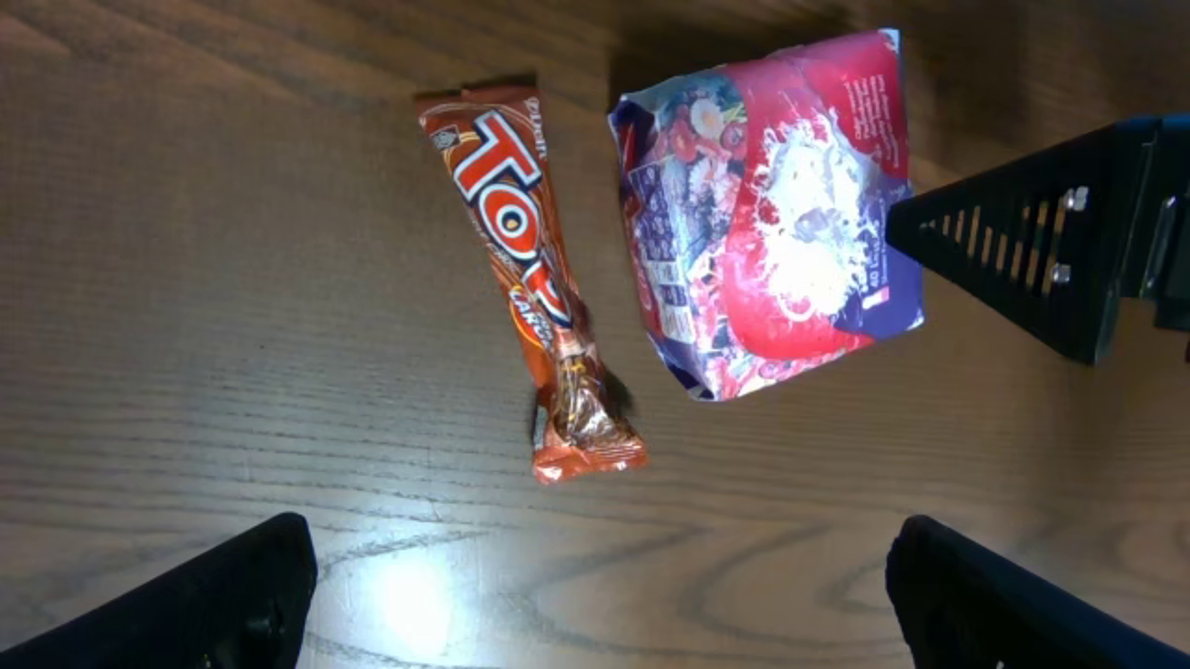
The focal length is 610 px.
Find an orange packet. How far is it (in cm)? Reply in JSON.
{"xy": [480, 123], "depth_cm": 23.4}
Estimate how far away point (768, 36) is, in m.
0.287
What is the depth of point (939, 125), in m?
0.325
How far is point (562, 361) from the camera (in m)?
0.254
